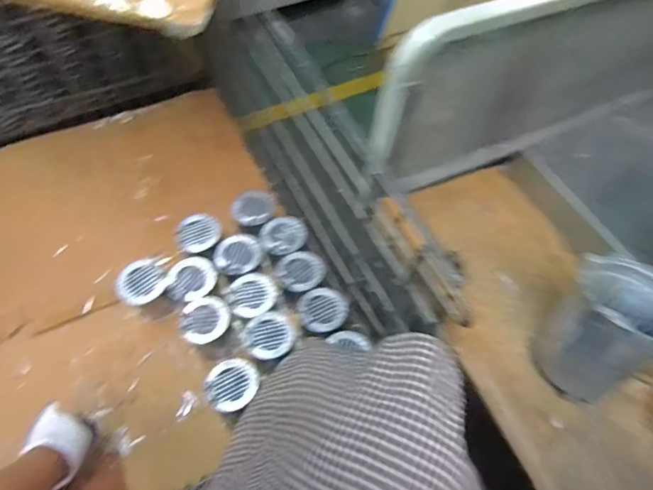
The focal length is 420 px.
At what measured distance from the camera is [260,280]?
0.812 m

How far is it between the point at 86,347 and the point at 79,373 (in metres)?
0.051

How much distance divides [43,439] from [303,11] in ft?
6.857

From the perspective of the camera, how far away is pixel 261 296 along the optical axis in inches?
31.52

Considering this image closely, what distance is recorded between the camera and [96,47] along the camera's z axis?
1343 millimetres

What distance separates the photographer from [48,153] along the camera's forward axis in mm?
1105

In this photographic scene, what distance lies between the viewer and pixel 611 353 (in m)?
0.383

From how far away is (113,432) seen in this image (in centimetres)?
76.3

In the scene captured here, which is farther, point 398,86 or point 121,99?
point 121,99

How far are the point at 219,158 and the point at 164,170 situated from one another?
0.147 metres

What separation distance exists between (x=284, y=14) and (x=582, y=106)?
179.7 cm

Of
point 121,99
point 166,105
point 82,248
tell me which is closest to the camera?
point 82,248

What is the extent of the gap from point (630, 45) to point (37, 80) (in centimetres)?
159.8

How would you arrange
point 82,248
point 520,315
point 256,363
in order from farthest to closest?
1. point 82,248
2. point 256,363
3. point 520,315

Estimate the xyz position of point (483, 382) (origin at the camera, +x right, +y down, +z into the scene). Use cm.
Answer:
(16.3, 14.2, 43.2)

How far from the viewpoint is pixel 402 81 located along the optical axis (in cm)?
40.1

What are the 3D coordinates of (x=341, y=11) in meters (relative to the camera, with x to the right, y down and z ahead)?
(0.074, -1.178, 2.112)

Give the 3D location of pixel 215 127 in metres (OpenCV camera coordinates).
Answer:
(-0.313, -0.331, 1.177)

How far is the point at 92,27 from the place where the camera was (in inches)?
51.52

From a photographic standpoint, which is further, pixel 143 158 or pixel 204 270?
pixel 143 158

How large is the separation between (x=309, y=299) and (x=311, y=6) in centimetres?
181.4

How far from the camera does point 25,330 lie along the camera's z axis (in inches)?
33.63
